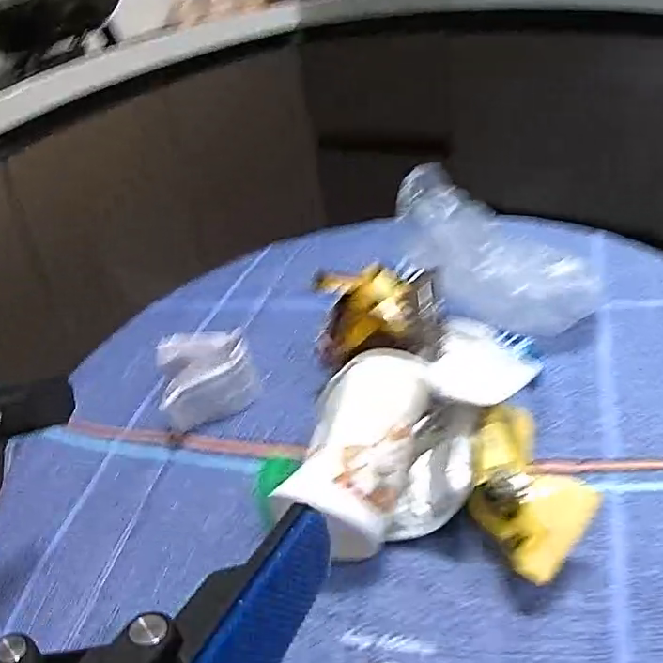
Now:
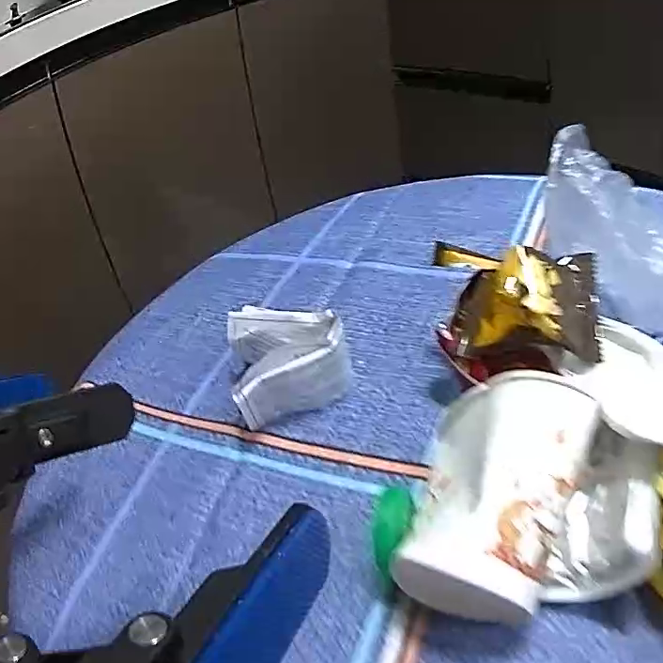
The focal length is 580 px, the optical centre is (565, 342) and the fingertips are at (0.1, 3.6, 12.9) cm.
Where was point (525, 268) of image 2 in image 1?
[378, 281]
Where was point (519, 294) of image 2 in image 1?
[373, 302]
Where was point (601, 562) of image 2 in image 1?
[436, 503]
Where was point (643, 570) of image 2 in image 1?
[460, 501]
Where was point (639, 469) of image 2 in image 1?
[464, 427]
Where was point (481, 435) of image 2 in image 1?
[334, 407]
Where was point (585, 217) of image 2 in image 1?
[433, 238]
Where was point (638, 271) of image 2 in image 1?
[476, 278]
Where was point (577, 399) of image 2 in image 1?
[405, 371]
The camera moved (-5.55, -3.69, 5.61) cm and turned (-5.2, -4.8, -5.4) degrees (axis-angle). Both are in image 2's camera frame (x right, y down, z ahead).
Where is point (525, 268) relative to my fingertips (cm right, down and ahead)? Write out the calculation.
In image 1: (378, 281)
Lens distortion: too large to triangulate
Depth ≈ 25.6 cm
Right of the camera = (x − centre x) × depth / focal length = (525 − 565) × 25.6 / 580 = -1.8 cm
Down from the camera = (y − centre y) × depth / focal length = (268 − 342) × 25.6 / 580 = -3.3 cm
Offset = (right, down, depth) − fingertips = (-1.8, -3.3, 25.6) − (0.1, 3.6, 12.9) = (-1.9, -6.9, 12.7) cm
Would closing now pinch that exact spot? no
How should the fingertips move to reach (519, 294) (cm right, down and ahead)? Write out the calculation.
In image 1: (373, 302)
Lens distortion: too large to triangulate
Depth ≈ 25.3 cm
Right of the camera = (x − centre x) × depth / focal length = (519 − 565) × 25.3 / 580 = -2.0 cm
Down from the camera = (y − centre y) × depth / focal length = (294 − 342) × 25.3 / 580 = -2.1 cm
Offset = (right, down, depth) − fingertips = (-2.0, -2.1, 25.3) − (0.1, 3.6, 12.9) = (-2.1, -5.7, 12.4) cm
Would closing now pinch that exact spot? no
